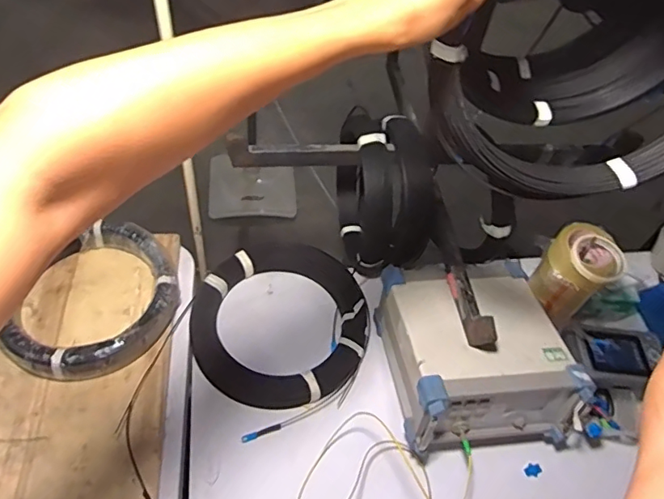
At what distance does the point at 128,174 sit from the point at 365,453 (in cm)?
70.8

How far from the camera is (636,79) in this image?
587 millimetres

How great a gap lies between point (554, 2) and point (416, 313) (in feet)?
1.71

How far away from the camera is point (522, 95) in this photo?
0.62m

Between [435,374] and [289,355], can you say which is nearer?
[435,374]

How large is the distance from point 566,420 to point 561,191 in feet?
1.67

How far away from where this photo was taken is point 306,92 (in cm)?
274.1

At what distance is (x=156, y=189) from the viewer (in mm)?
1458

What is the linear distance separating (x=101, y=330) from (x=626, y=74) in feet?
2.99

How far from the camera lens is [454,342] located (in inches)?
32.73

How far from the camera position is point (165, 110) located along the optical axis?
275 millimetres

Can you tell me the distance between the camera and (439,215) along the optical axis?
95.6cm

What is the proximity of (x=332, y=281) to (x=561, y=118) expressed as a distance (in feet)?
1.78

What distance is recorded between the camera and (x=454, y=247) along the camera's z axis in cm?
90.5

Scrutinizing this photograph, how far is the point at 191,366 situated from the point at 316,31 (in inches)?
29.42

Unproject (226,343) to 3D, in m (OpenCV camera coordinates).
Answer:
(-0.201, 0.176, 0.965)

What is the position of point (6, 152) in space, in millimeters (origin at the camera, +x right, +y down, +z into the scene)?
(-156, -46, 239)

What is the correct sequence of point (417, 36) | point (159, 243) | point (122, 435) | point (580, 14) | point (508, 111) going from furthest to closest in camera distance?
point (159, 243), point (122, 435), point (580, 14), point (508, 111), point (417, 36)

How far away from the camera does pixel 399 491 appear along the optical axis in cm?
85.4

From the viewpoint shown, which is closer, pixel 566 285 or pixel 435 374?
pixel 435 374

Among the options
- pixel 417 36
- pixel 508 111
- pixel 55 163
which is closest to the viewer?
pixel 55 163

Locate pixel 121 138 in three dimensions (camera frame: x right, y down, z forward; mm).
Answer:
(-111, -58, 265)

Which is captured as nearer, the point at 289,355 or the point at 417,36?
the point at 417,36
